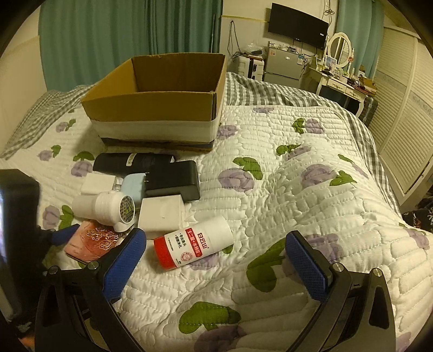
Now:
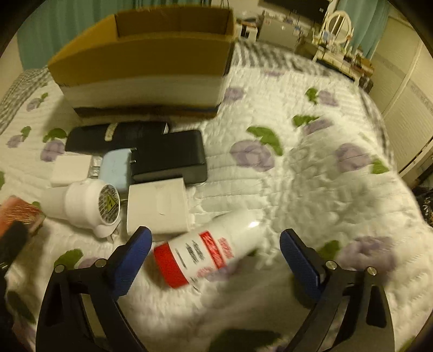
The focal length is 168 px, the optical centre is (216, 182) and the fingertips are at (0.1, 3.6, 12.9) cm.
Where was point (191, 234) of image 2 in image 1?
[180, 230]
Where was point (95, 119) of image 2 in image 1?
[118, 148]
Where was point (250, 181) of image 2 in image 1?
[232, 199]
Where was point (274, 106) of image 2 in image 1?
[262, 138]
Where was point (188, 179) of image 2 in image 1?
[185, 197]
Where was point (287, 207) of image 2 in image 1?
[258, 218]
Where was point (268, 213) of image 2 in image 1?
[243, 223]
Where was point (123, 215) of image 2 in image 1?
[136, 220]
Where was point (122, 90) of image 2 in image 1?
[140, 129]
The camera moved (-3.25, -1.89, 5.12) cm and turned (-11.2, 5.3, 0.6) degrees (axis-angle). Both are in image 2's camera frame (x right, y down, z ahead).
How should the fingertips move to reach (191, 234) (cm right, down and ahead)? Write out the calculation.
Same point in image 1: (180, 230)
Lens distortion: small
Without the rotation = (180, 230) rotated by (11.2, -5.3, -0.6) degrees = (165, 197)
Disparity in y = 197 - 234 = -37 px
Pixels from centre = 197 - 182 = 15 px
Depth = (focal length * move down - pixels from centre * move ahead) / disparity = (168 * (-1.89) - 15 * 5.12) / (-37) = (-317.52 - 76.8) / (-37) = -394.32 / (-37) = 10.7 cm
Right of the camera: about -1.7 cm
Down from the camera: about 3.5 cm
From the fingertips = (right, down, depth) - fingertips = (-1.7, 3.5, 10.7) - (0.1, 3.6, 12.9) = (-1.8, -0.1, -2.2) cm
Between the fingers? yes
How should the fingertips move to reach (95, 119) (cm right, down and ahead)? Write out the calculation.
Same point in image 1: (118, 148)
Lens distortion: too large to triangulate
Depth: about 17.3 cm
Right of the camera: about -16.5 cm
Down from the camera: about -8.6 cm
From the fingertips = (right, down, depth) - fingertips = (-16.5, -8.6, 17.3) - (0.1, 3.6, 12.9) = (-16.6, -12.2, 4.4) cm
Between the fingers? no
